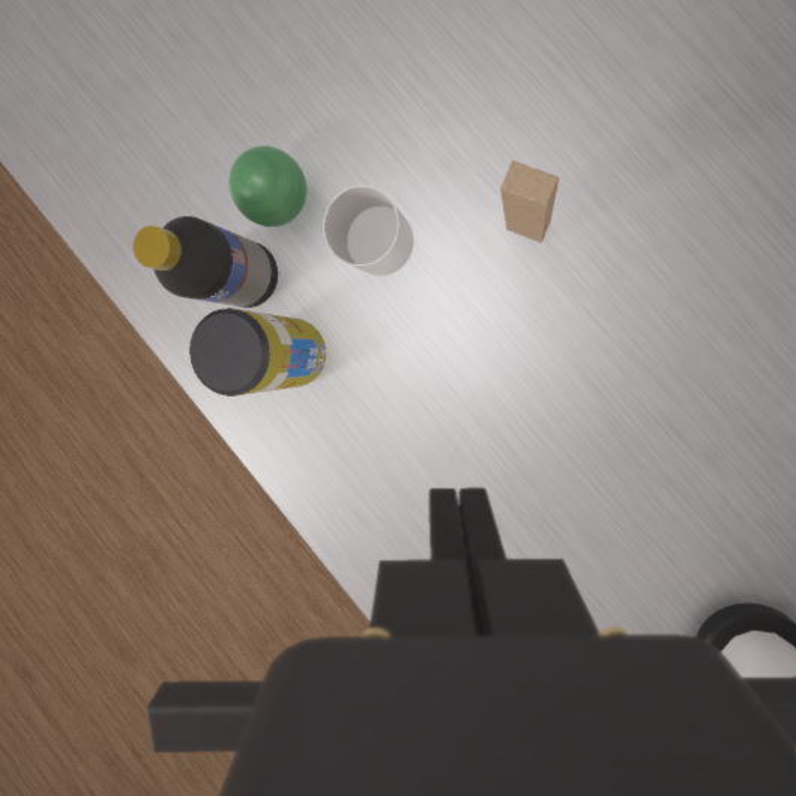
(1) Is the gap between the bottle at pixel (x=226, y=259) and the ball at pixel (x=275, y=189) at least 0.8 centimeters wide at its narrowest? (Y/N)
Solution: Y.
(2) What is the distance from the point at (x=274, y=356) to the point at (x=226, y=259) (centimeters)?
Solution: 9.4 centimeters.
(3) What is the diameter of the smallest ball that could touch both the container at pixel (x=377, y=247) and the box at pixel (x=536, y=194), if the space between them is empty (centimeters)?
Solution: 8.2 centimeters.
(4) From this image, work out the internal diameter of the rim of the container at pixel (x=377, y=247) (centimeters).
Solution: 6.1 centimeters.
